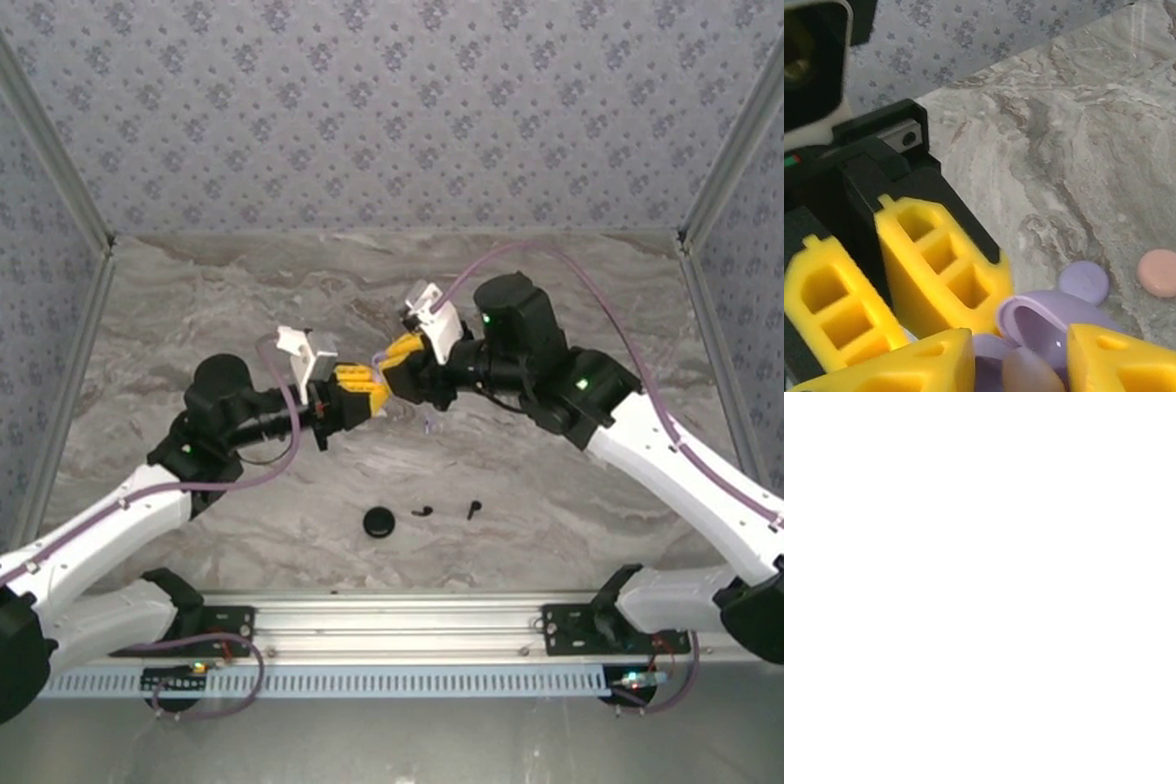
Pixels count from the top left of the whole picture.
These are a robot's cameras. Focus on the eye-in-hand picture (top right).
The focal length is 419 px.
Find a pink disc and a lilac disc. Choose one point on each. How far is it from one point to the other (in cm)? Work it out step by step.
Pink disc: at (1163, 272), depth ≈ 40.4 cm
Lilac disc: at (1085, 281), depth ≈ 41.0 cm
Difference in the image plane ≈ 7.7 cm
Depth difference = 41.0 - 40.4 = 0.6 cm
Distance = √(difference in the image plane² + depth difference²) = √(7.7² + 0.6²) = 7.7 cm
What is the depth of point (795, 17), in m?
0.080
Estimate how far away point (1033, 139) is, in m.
0.570
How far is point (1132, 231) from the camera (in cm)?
46.0
